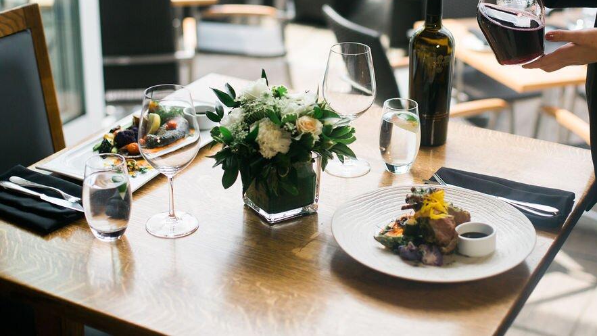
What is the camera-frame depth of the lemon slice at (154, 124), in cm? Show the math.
Edges: (155, 113), (153, 133)
Physical size parallel to the image plane ≈ 3.4 cm
Size in the image = √((155 − 153)² + (133 − 113)²) = 20 px
Focal length ≈ 740 px
Distance from the camera = focal length × physical size / size in the image = 740 × 3.4 / 20 = 125.8 cm
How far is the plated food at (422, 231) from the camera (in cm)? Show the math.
Edges: (443, 188), (394, 253)
Physical size parallel to the image plane ≈ 12.9 cm
Size in the image = √((443 − 394)² + (253 − 188)²) = 81 px
Distance from the camera = focal length × physical size / size in the image = 740 × 12.9 / 81 = 117.9 cm
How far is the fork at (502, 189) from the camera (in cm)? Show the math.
Edges: (429, 181), (571, 210)
Physical size parallel to the image plane ≈ 25.9 cm
Size in the image = √((571 − 429)² + (210 − 181)²) = 145 px
Distance from the camera = focal length × physical size / size in the image = 740 × 25.9 / 145 = 132.2 cm
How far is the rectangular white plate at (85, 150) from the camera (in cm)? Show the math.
Edges: (36, 168), (209, 135)
Physical size parallel to the image plane ≈ 34.8 cm
Size in the image = √((209 − 36)² + (168 − 135)²) = 176 px
Distance from the camera = focal length × physical size / size in the image = 740 × 34.8 / 176 = 146.3 cm
